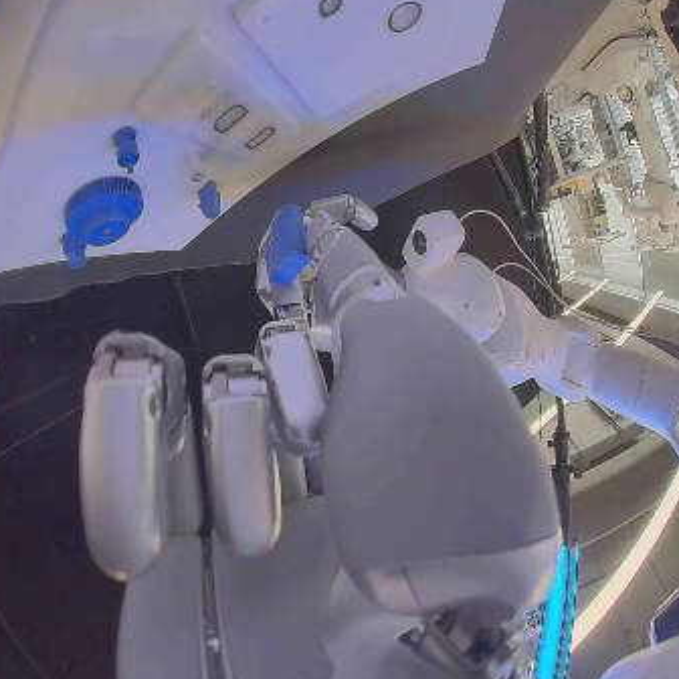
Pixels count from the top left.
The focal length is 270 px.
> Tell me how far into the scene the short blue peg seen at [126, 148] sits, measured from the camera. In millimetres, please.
115 millimeters.
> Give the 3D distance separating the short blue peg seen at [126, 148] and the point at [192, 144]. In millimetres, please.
54 millimeters.
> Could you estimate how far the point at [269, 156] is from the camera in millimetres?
222 millimeters.
